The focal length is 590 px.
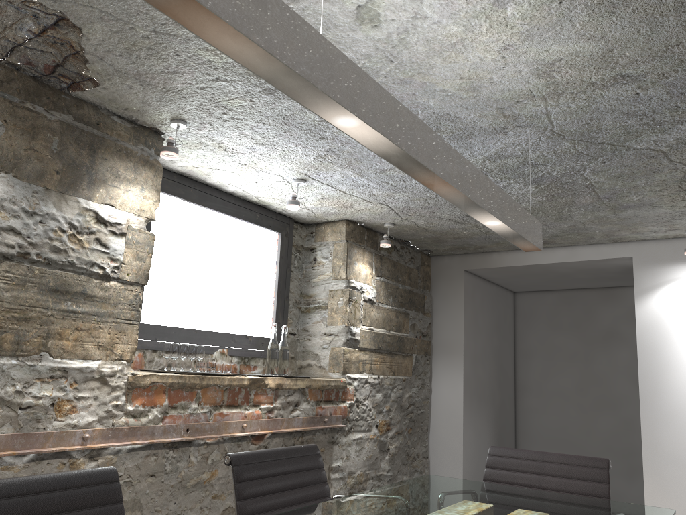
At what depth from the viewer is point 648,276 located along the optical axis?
4234mm

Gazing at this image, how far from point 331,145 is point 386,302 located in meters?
1.90

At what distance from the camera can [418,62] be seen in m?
2.02

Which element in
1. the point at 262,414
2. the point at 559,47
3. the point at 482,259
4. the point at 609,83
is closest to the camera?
the point at 559,47

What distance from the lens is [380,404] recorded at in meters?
4.24

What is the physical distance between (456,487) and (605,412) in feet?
12.6

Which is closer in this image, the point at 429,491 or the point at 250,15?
the point at 250,15

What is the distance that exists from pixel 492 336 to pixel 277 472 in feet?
12.5

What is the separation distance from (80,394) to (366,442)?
2221mm

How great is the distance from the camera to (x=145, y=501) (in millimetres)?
2534

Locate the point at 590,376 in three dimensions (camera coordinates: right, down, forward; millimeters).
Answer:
(2325, 1117, 5581)

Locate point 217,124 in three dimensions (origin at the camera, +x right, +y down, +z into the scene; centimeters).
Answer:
(-55, -58, 260)

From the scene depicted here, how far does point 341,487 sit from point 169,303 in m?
1.61

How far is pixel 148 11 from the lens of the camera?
180 cm

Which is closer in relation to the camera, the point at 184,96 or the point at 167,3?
the point at 167,3

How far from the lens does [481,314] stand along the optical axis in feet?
17.3

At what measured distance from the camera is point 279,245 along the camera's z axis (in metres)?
4.00

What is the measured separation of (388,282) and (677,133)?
2.37 metres

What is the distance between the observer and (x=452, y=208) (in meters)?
3.71

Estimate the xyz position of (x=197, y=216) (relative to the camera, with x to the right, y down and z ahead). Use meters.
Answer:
(-0.84, -0.23, 3.42)

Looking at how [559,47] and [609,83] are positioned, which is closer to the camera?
[559,47]

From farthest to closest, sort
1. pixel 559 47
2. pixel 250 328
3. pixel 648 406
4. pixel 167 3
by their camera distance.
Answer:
1. pixel 648 406
2. pixel 250 328
3. pixel 559 47
4. pixel 167 3

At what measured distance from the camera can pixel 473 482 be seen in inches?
92.1
